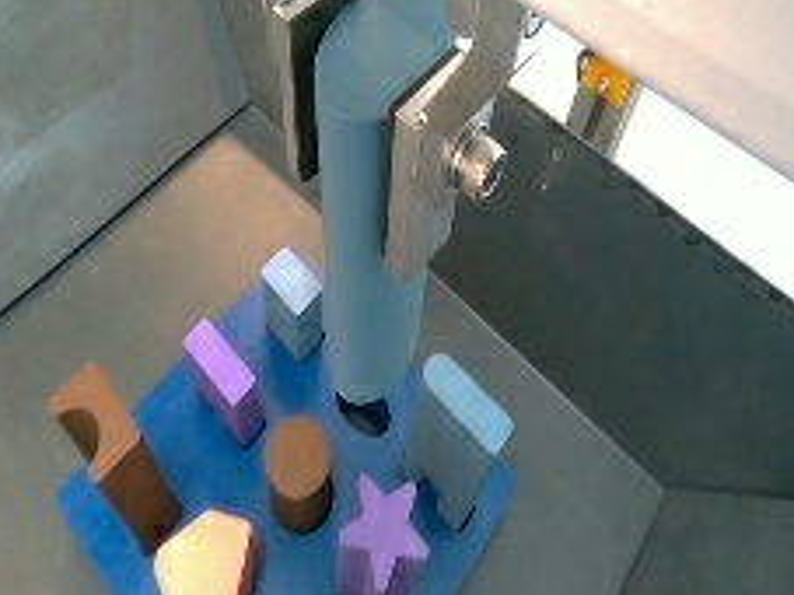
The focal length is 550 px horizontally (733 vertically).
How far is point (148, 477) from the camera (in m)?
0.308
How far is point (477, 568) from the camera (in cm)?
40.3
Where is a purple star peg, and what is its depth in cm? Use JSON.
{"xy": [383, 558], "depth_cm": 25.9}
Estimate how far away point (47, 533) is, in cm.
40.5
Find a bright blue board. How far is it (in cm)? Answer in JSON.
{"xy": [295, 575], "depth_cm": 35.1}
